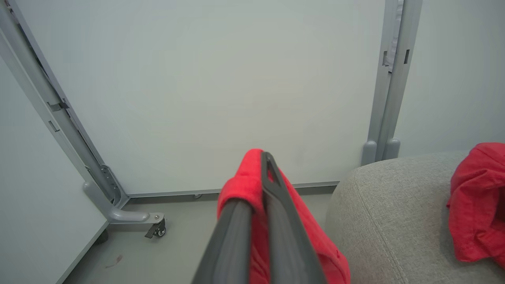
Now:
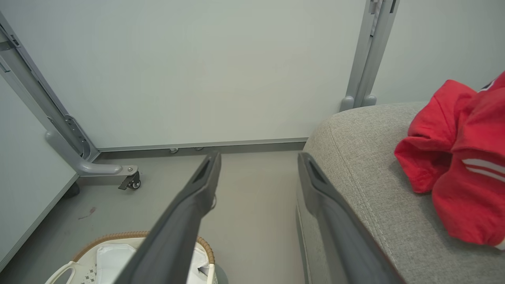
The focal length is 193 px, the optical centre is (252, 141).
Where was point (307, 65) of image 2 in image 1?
[325, 114]
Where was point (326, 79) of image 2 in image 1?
[346, 126]
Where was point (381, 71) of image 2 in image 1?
[402, 116]
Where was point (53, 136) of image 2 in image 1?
[89, 186]
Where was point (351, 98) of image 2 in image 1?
[373, 143]
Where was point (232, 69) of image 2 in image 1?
[254, 121]
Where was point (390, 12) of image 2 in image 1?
[404, 62]
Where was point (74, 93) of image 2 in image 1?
[111, 145]
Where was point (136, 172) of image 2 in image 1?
[162, 220]
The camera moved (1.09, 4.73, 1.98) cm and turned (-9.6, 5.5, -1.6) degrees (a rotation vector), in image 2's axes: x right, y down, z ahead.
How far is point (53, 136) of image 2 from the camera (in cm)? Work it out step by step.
Same point in image 1: (89, 186)
Lens distortion: too large to triangulate
Depth by eye: about 55.4 cm
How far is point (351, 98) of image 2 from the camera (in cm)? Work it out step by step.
Same point in image 1: (373, 143)
Lens distortion: small
Without the rotation = (373, 143) rotated by (9.6, -5.5, 1.6) degrees = (350, 114)
Shift in y = 114 - 98 = 16 px
Pixels from centre = 114 - 141 = -27 px
Depth = (focal length * move down - pixels from centre * move ahead) / shift = (193 * 4.73 - (-27) * 1.98) / 16 = (912.89 - (-53.46)) / 16 = 966.35 / 16 = 60.4 cm
